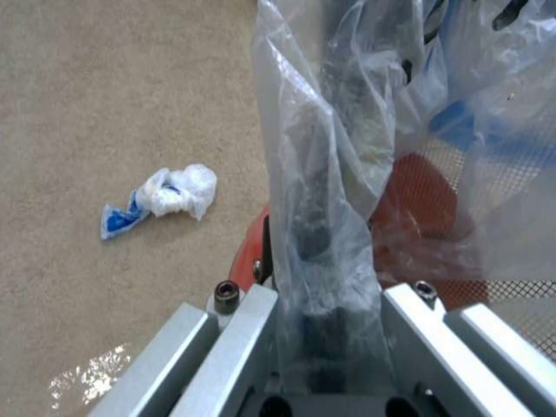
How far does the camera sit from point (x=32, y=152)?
48.0 cm
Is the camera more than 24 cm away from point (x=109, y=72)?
Yes
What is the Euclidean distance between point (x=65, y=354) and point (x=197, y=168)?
28.9 cm
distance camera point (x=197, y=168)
52.7 cm
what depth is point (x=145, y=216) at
49.3 cm
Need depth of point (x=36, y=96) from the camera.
51.8 cm
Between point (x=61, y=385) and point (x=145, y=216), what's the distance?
21.2 cm
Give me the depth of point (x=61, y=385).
38.1 cm
